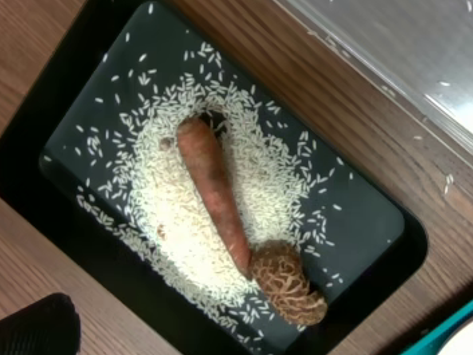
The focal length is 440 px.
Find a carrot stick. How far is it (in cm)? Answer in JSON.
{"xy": [200, 150], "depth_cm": 29.7}
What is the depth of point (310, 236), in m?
0.32
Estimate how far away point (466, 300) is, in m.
0.32
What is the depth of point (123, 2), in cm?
30.3
